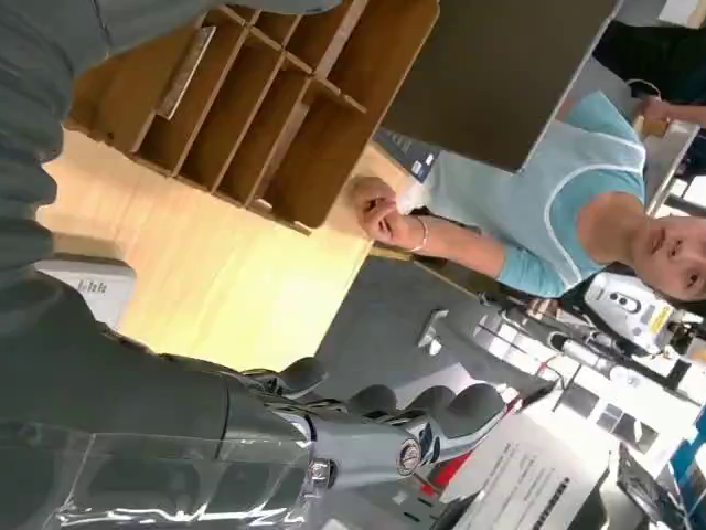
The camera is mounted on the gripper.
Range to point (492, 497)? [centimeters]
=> ~672.6 centimeters
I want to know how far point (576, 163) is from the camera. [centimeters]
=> ~89.4 centimeters
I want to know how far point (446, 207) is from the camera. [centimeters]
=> ~107.0 centimeters
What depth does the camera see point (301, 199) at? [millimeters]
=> ~370 millimeters
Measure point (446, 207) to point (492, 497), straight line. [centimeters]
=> ~688.6 centimeters
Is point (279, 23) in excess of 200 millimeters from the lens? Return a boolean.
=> true
